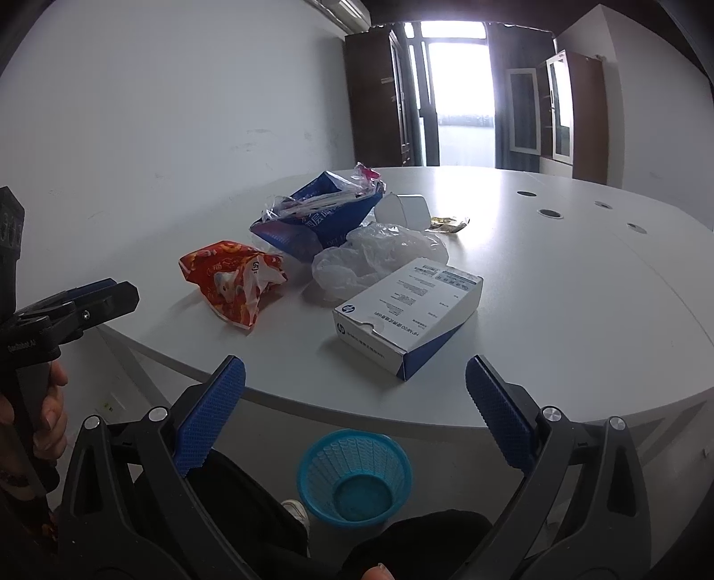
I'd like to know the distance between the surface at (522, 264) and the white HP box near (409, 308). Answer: 0.204 m
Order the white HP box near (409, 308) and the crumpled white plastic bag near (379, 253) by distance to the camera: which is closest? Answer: the white HP box
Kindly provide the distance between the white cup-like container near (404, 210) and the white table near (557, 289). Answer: 0.226 m
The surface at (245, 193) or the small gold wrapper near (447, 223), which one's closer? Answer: the small gold wrapper near (447, 223)
